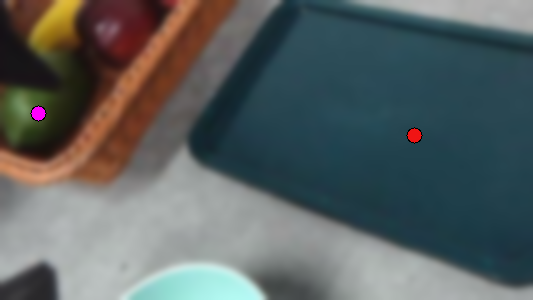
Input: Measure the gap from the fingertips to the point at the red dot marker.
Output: 32 cm
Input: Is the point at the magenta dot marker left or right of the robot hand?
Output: Left
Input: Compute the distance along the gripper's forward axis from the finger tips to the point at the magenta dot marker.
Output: 36 cm
